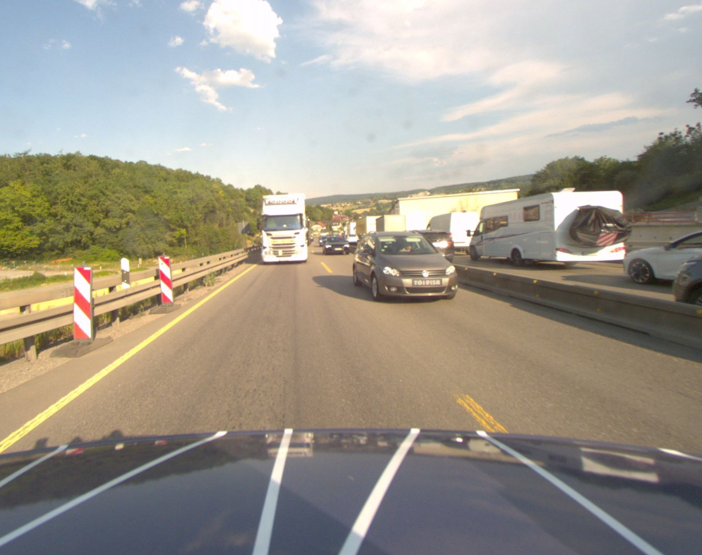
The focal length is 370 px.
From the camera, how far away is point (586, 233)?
13224mm

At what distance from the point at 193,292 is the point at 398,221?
1214 inches

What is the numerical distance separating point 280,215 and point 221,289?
8476 millimetres

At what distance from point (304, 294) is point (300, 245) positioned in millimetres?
10512

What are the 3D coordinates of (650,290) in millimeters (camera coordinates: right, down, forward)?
(7277, 245, 10831)

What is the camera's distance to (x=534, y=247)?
15.2 meters

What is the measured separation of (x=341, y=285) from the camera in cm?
1233

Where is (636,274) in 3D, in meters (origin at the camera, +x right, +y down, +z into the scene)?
(7.11, -0.16, 10.98)

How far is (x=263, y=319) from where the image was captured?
7.58 m

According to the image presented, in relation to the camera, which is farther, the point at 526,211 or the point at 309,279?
the point at 526,211

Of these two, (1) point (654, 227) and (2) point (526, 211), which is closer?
(2) point (526, 211)

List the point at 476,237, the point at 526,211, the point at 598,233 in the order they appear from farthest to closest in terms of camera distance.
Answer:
the point at 476,237, the point at 526,211, the point at 598,233

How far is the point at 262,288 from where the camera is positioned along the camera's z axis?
11.8 m

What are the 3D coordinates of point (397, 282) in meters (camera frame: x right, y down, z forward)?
(0.97, 0.08, 8.76)

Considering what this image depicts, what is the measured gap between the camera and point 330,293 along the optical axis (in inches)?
422

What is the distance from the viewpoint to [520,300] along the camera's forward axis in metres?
8.79

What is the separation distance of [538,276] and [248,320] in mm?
10562

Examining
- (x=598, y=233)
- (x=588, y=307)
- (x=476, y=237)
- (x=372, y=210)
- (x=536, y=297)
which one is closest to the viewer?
(x=588, y=307)

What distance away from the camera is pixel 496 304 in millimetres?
9086

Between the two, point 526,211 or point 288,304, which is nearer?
point 288,304

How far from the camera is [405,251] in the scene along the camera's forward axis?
1110 cm

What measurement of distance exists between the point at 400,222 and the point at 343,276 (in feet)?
86.4

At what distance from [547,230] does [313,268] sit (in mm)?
9607
